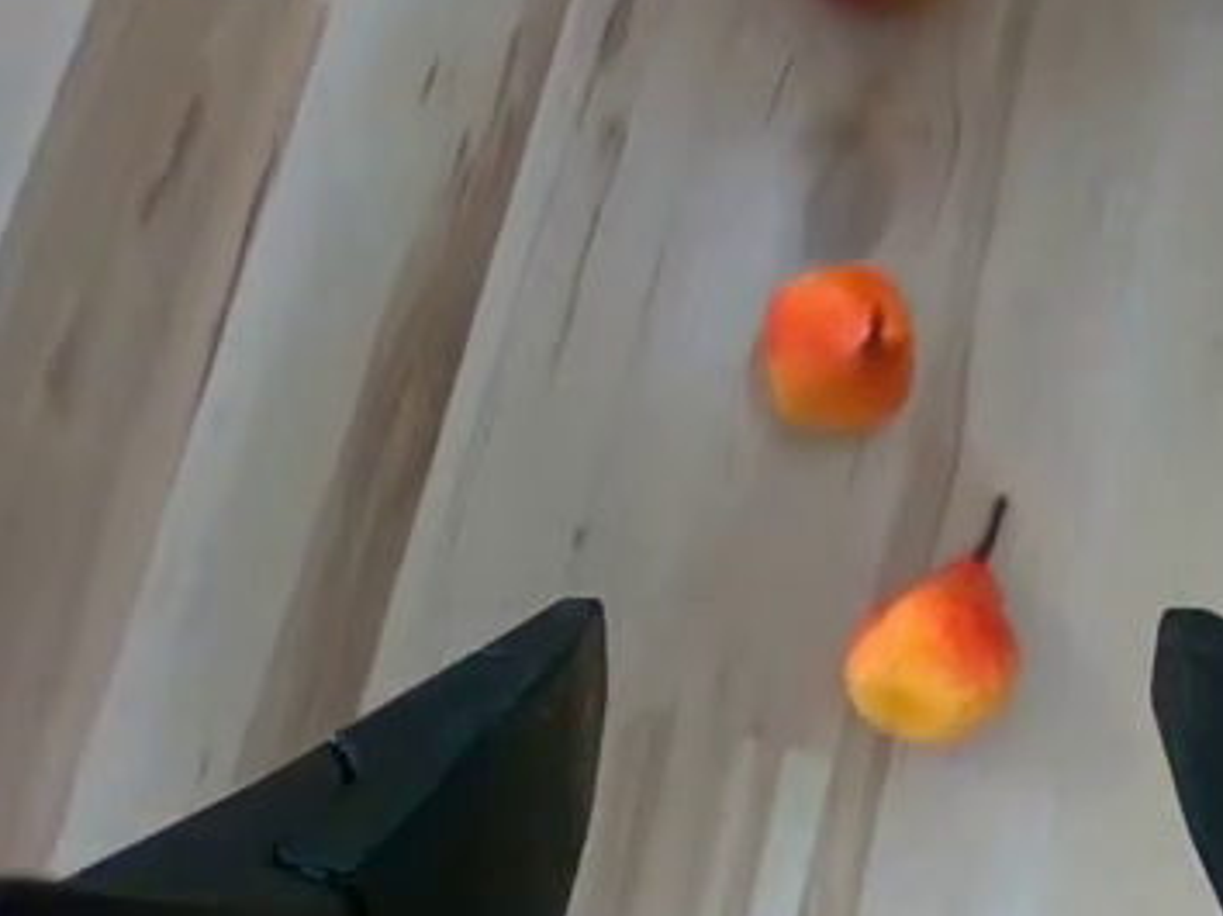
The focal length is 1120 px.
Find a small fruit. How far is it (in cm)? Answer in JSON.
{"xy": [927, 651], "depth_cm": 19.4}
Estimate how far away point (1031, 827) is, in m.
0.22
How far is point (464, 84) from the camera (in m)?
0.22
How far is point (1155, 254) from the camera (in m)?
0.23
